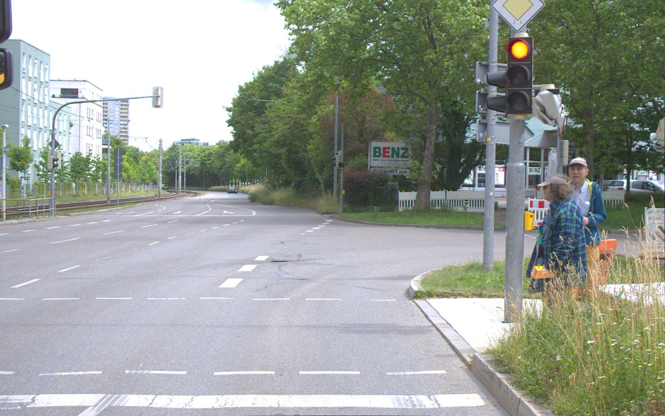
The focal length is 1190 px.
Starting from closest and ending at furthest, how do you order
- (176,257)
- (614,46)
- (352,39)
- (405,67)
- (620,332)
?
1. (620,332)
2. (176,257)
3. (614,46)
4. (352,39)
5. (405,67)

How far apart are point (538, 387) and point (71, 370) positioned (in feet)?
13.3

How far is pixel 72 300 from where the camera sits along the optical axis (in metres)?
15.8

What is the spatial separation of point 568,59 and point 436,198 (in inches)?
421

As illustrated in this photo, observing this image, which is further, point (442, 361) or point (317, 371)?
point (442, 361)

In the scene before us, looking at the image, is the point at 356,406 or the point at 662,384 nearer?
the point at 662,384

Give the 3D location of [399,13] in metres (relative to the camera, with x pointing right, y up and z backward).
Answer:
(2.75, 7.53, -47.39)

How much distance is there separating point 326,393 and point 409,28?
38.5 meters

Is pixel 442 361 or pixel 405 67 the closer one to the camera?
pixel 442 361

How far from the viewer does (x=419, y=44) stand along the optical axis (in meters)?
55.7

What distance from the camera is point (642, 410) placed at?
6.47 meters

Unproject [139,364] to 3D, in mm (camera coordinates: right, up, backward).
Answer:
(-1672, -1395, -10388)

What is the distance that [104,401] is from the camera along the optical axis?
8501mm

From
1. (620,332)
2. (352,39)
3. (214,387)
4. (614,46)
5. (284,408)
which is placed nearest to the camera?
(620,332)

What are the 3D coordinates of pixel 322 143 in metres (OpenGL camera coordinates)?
(-0.42, 3.31, -65.25)

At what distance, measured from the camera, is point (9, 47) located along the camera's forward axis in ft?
19.7

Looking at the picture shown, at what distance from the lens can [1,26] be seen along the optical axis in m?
5.98

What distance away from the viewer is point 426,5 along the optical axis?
1865 inches

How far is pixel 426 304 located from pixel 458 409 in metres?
7.19

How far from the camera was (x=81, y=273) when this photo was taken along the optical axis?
20235 mm

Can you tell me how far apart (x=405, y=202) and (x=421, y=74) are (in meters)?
9.97

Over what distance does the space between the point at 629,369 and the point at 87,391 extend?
4211 mm

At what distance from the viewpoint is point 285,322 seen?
13628 mm
